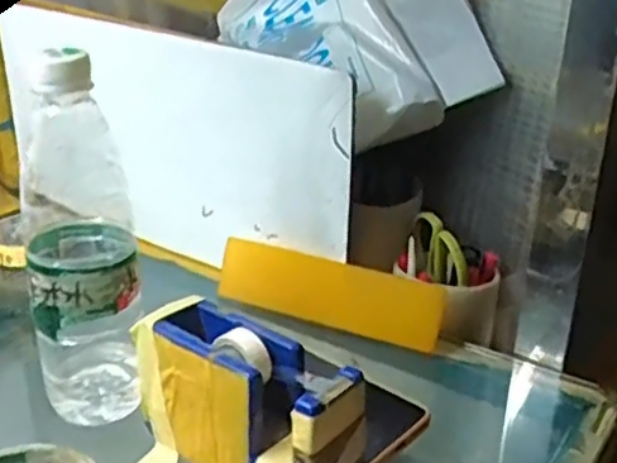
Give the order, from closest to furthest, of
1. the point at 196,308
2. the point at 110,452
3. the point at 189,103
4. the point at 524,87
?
the point at 196,308, the point at 524,87, the point at 189,103, the point at 110,452

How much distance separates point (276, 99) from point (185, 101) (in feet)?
0.324

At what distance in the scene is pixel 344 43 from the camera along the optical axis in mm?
602

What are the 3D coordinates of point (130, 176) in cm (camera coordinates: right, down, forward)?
(-16.4, -5.1, 70.9)

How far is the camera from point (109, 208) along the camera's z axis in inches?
18.36

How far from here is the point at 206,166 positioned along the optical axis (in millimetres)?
663

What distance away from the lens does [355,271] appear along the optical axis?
59.2 centimetres

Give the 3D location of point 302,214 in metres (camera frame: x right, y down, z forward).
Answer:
(-0.005, -0.014, 0.621)

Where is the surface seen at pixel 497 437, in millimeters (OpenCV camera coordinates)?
(144, 157, 593)

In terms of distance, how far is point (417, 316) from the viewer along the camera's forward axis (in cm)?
58.1

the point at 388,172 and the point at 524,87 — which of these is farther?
the point at 388,172

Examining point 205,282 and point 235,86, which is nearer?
point 235,86

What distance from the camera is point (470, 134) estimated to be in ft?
2.053

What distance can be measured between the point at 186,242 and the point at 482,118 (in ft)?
0.936

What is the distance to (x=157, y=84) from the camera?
0.654m

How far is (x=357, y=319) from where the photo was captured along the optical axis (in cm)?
59.0

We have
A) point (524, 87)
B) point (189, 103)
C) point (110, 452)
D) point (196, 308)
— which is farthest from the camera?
point (110, 452)

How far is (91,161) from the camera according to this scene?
0.453m

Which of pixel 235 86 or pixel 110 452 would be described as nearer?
pixel 235 86

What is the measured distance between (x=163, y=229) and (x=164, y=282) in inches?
2.06

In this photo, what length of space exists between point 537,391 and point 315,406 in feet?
0.809

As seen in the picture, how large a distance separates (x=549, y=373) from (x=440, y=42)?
0.260 meters

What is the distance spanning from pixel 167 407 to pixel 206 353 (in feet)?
0.184
